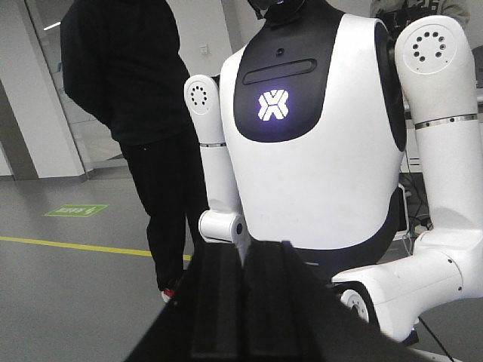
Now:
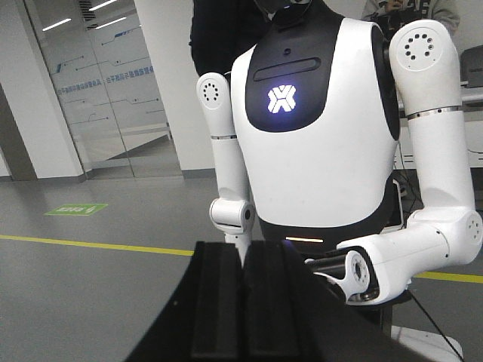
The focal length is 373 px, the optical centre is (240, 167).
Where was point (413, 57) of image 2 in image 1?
[422, 59]
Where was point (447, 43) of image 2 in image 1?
[461, 42]
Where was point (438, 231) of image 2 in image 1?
[449, 260]
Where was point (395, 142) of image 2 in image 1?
[401, 153]
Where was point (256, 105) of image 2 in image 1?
[246, 111]
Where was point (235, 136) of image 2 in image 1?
[224, 144]
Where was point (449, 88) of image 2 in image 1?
[463, 94]
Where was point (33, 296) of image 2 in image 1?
[29, 301]
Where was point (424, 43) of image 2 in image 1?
[435, 42]
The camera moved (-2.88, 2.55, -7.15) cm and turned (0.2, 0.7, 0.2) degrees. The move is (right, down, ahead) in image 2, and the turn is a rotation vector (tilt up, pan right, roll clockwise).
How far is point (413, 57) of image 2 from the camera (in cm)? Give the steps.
Same point in image 1: (422, 59)
Lens distortion: small
Corrected for the turn = (422, 59) rotated by (-0.2, -0.7, -0.2) degrees = (416, 60)
Shift in x = 416 - 413 = 3 px, too small to triangulate
Depth by eye ≈ 60.2 cm
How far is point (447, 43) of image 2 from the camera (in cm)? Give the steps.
Same point in image 1: (461, 42)
Lens distortion: small
Corrected for the turn = (461, 42) rotated by (-0.2, -0.7, -0.2) degrees = (454, 44)
Shift in x = 454 - 447 = 7 px, too small to triangulate
Depth by eye ≈ 57.6 cm
